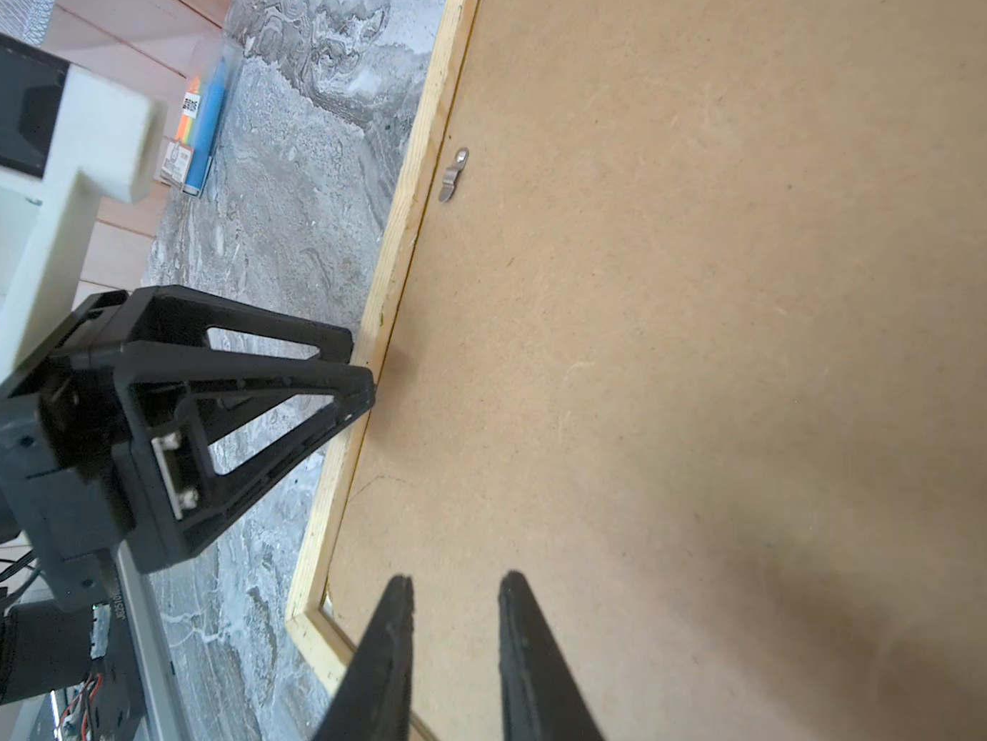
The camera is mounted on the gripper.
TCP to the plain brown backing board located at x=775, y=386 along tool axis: 39 millimeters
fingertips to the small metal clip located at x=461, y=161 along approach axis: 162 millimeters
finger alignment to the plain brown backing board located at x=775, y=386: right: 82 millimeters, up: 21 millimeters
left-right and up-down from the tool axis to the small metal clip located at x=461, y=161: right: 6 millimeters, up: 53 millimeters
